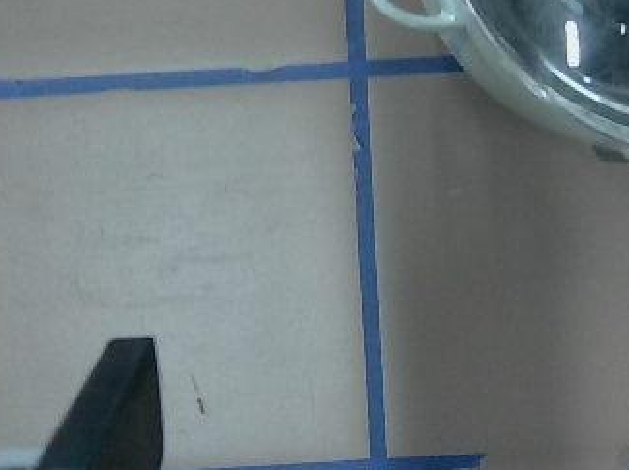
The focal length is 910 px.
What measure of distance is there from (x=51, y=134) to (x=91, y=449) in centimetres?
42.4

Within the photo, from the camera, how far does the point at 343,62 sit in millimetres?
499

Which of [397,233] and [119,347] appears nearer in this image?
[119,347]

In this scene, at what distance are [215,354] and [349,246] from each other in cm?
10.1

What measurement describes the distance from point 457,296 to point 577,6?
0.180 m

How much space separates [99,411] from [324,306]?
0.409m

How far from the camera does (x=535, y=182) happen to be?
510 mm

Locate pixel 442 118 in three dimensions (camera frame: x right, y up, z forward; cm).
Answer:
(7.2, 6.5, 50.4)

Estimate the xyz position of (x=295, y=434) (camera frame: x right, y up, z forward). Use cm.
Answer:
(-1.1, -11.7, 55.0)

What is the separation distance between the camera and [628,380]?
53.5cm

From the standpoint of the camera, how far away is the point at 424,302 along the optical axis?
0.528 m

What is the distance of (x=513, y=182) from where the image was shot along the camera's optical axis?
51.1 cm

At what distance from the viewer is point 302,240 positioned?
0.523 m

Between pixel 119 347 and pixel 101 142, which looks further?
pixel 101 142

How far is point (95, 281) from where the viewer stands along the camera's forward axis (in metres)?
0.533

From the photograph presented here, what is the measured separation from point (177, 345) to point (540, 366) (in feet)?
0.697

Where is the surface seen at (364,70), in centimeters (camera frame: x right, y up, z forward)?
(2.8, 9.2, 50.0)

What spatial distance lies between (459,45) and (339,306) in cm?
18.0

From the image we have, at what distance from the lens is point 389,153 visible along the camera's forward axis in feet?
1.672

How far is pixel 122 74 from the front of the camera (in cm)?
50.5
